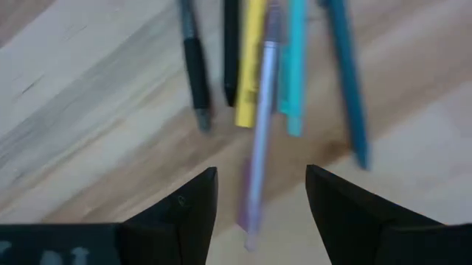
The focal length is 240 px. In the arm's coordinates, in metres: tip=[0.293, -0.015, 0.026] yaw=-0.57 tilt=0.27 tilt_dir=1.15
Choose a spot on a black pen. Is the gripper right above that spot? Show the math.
Black pen: pixel (195, 70)
Spot straight below the gripper: (257, 162)
Offset right in the image ≈ -0.036 m
Offset up in the image ≈ 0.055 m
Image right, in the arm's axes = (cos(yaw), sin(yaw)) = (cos(-0.57), sin(-0.57)) = (0.842, -0.540)
Image up, in the arm's axes = (-sin(yaw), cos(yaw)) = (0.540, 0.842)
Move = offset right × image right + offset up × image up = -0.036 × (0.842, -0.540) + 0.055 × (0.540, 0.842) = (-0.001, 0.066) m
Target = tip + move = (0.293, -0.015) + (-0.001, 0.066) = (0.292, 0.051) m
Distance to move = √((-0.001)² + 0.066²) = 0.066 m
Lined up (within 0.02 m)? 0.066 ≥ 0.02, so no
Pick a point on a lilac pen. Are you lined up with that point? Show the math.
Lilac pen: pixel (257, 126)
Spot straight below the gripper: (257, 162)
Offset right in the image ≈ 0.000 m
Offset up in the image ≈ 0.022 m
Image right, in the arm's axes = (cos(yaw), sin(yaw)) = (cos(-0.57), sin(-0.57)) = (0.842, -0.540)
Image up, in the arm's axes = (-sin(yaw), cos(yaw)) = (0.540, 0.842)
Move = offset right × image right + offset up × image up = 0.000 × (0.842, -0.540) + 0.022 × (0.540, 0.842) = (0.012, 0.019) m
Target = tip + move = (0.293, -0.015) + (0.012, 0.019) = (0.305, 0.004) m
Distance to move = √(0.012² + 0.019²) = 0.022 m
Lined up (within 0.02 m)? 0.022 ≥ 0.02, so no
